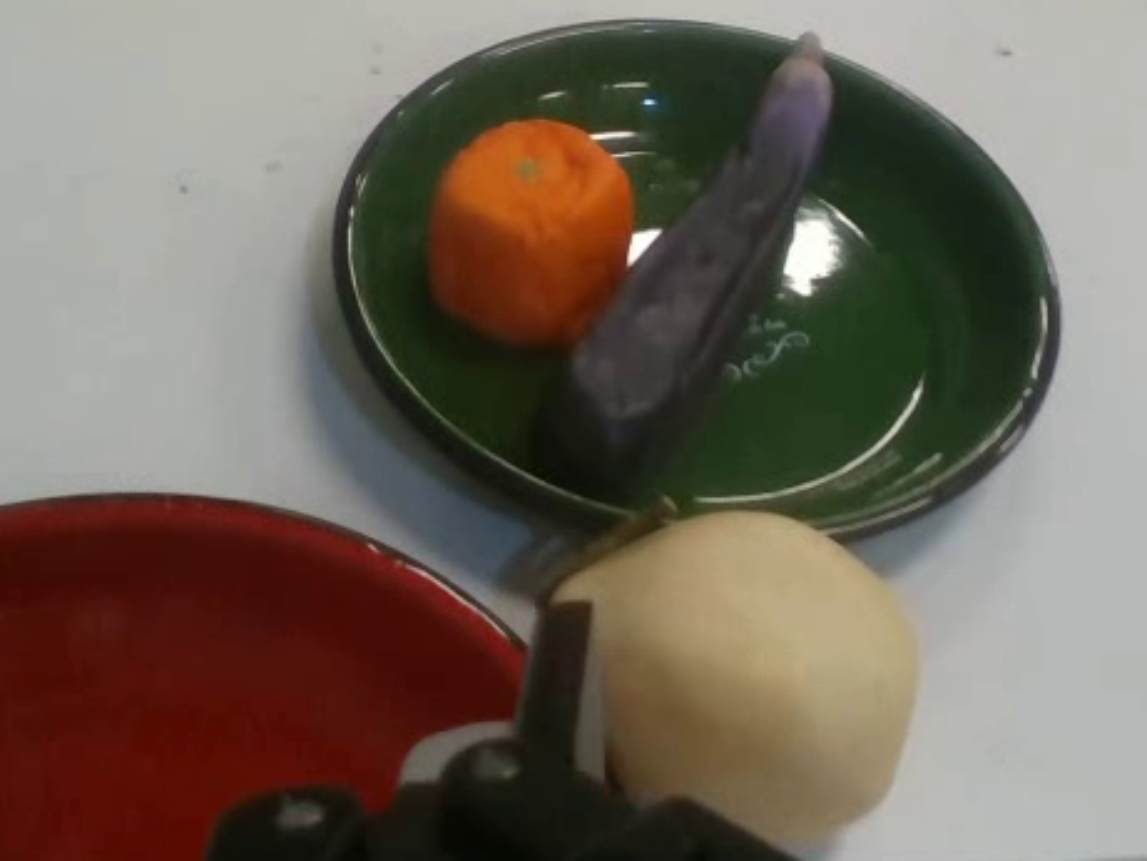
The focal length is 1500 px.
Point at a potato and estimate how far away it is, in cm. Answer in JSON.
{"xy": [750, 665], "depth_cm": 33.5}
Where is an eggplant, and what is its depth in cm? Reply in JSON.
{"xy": [682, 294], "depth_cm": 43.9}
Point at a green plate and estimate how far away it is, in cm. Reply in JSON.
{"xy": [944, 429], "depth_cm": 46.0}
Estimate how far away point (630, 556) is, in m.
0.368
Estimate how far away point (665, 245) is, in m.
0.453
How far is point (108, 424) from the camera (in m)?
0.432
